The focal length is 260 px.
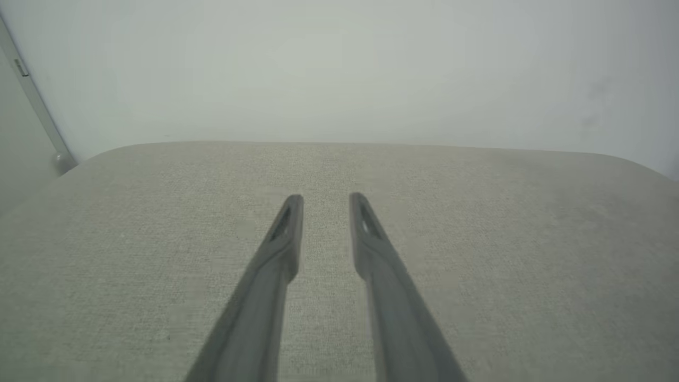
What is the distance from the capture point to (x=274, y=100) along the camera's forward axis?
62.5 cm

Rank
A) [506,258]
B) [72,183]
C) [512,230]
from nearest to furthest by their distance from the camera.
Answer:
[506,258] < [512,230] < [72,183]

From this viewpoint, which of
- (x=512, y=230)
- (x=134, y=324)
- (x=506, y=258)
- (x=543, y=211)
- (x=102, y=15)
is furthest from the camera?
(x=102, y=15)

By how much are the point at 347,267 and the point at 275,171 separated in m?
0.195

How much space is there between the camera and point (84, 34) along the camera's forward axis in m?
0.527

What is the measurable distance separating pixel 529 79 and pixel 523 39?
100 millimetres

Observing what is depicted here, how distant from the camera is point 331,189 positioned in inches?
13.32

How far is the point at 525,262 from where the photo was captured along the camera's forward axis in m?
0.251

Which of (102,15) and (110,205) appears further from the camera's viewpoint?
(102,15)

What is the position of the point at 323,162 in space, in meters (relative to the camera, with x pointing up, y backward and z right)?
(0.031, -0.409, -0.021)

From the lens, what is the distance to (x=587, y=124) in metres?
0.697

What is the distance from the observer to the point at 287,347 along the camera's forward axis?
183mm

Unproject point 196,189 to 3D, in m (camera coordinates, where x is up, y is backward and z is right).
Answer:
(-0.010, -0.331, -0.180)

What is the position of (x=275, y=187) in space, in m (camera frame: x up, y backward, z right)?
(-0.007, -0.341, -0.081)

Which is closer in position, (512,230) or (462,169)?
(512,230)

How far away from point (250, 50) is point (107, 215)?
43.4 centimetres

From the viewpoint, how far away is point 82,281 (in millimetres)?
215

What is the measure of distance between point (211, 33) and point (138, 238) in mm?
473

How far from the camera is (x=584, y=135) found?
0.715 m

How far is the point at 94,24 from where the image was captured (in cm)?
51.9

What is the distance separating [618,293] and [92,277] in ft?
1.568

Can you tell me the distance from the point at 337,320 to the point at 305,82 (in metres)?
0.535

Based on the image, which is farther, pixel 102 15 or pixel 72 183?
pixel 102 15
